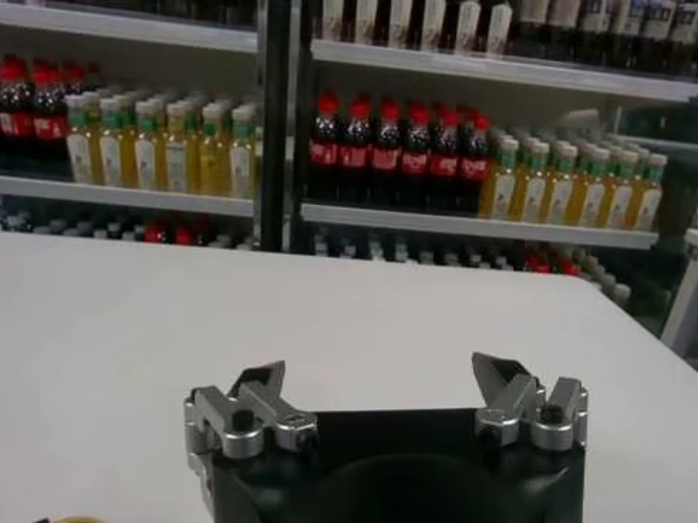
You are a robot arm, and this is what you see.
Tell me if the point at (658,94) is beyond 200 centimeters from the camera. No.
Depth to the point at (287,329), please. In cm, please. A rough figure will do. 47
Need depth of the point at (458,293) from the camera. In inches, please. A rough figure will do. 23
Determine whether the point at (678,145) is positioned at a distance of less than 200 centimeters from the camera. Yes.
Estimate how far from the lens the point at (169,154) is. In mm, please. 1103
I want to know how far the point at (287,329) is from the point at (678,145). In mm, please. 1115
